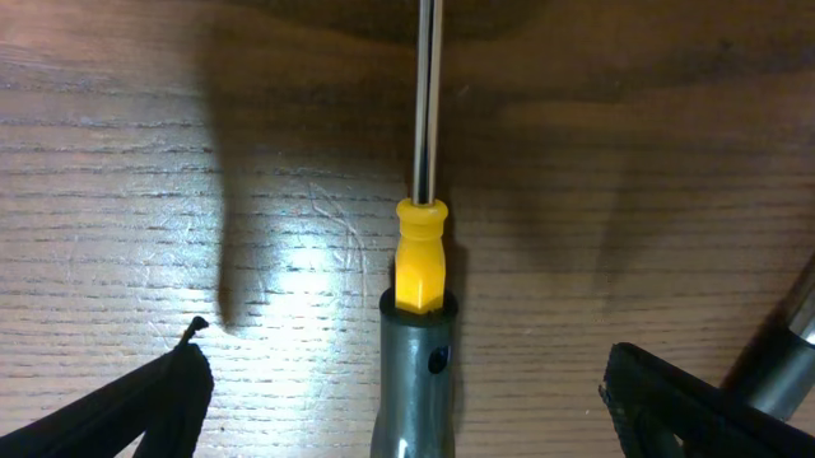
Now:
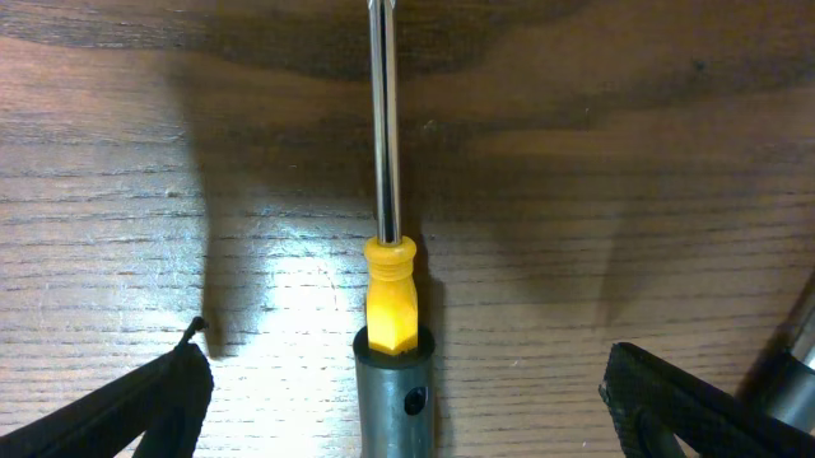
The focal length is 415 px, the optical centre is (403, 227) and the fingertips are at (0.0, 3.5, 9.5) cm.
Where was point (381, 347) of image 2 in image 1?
[408, 305]
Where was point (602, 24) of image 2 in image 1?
[639, 0]
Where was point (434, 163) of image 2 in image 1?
[467, 129]
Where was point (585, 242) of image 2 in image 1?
[603, 214]
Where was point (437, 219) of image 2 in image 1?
[465, 185]
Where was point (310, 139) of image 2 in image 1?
[348, 99]
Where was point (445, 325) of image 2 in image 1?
[464, 290]
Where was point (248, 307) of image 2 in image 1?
[275, 266]
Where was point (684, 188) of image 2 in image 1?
[701, 165]
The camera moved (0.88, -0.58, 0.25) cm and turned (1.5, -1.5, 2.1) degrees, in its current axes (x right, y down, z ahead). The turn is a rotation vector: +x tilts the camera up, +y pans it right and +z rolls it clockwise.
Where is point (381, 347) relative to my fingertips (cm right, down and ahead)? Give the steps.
In image 1: (408, 305)
Lens distortion: small
Corrected for the turn = (408, 305) rotated by (-1.5, 1.5, -2.1) degrees = (422, 316)
Parallax in x = 422 - 381 = 41 px
Pixels from centre = 422 - 403 = 19 px
Depth = (focal length · move right - pixels from centre · move ahead) / parallax = (415 · 0.88 - 19 · 0.25) / 41 = (365.2 - 4.75) / 41 = 360.45 / 41 = 8.8 cm
Right of the camera = (x - centre x) · depth / focal length = (381 - 403) · 8.8 / 415 = -0.5 cm
Down from the camera = (y - centre y) · depth / focal length = (347 - 227) · 8.8 / 415 = 2.5 cm
Offset = (right, down, depth) - fingertips = (-0.5, 2.5, 8.8) - (0.0, 3.5, 9.5) = (-0.5, -1.0, -0.7) cm
Between the fingers? maybe
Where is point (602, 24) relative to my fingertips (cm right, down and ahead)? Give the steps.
In image 1: (639, 0)
Lens distortion: small
Corrected for the turn = (639, 0) rotated by (-1.5, 1.5, -2.1) degrees = (642, 2)
Parallax in x = 642 - 602 = 40 px
Pixels from centre = 642 - 403 = 239 px
Depth = (focal length · move right - pixels from centre · move ahead) / parallax = (415 · 0.88 - 239 · 0.25) / 40 = (365.2 - 59.75) / 40 = 305.45 / 40 = 7.6 cm
Right of the camera = (x - centre x) · depth / focal length = (602 - 403) · 7.6 / 415 = 3.6 cm
Down from the camera = (y - centre y) · depth / focal length = (24 - 227) · 7.6 / 415 = -3.7 cm
Offset = (right, down, depth) - fingertips = (3.6, -3.7, 7.6) - (0.0, 3.5, 9.5) = (3.6, -7.2, -1.9) cm
Between the fingers? no
